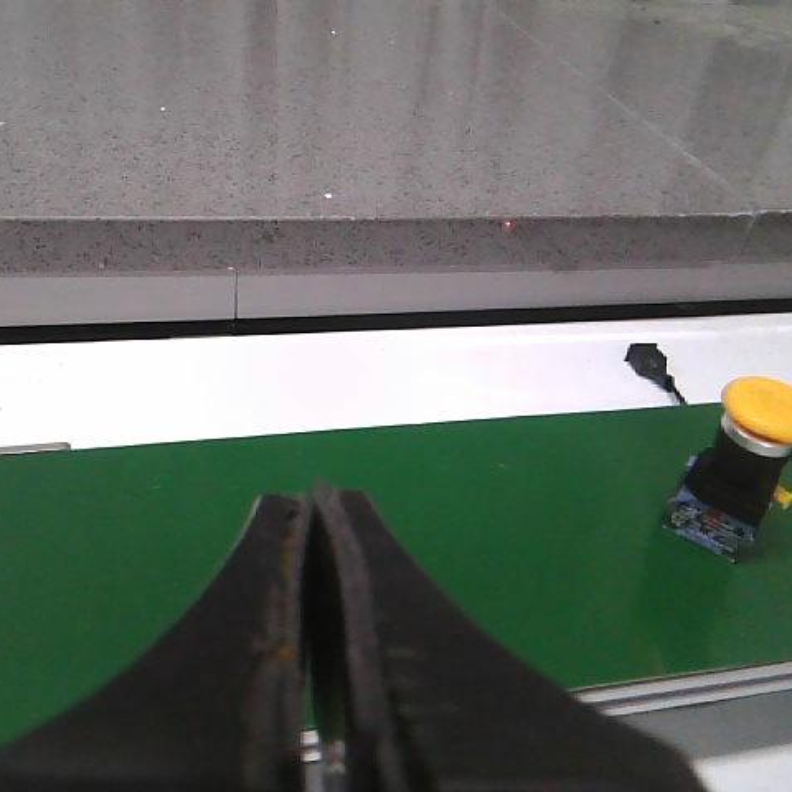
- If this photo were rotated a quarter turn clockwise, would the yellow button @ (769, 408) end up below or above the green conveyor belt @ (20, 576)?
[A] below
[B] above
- A
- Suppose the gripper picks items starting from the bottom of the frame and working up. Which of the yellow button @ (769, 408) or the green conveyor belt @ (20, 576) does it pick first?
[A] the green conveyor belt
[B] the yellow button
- A
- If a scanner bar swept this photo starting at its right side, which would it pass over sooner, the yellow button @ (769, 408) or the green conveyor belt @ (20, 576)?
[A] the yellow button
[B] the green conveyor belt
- A
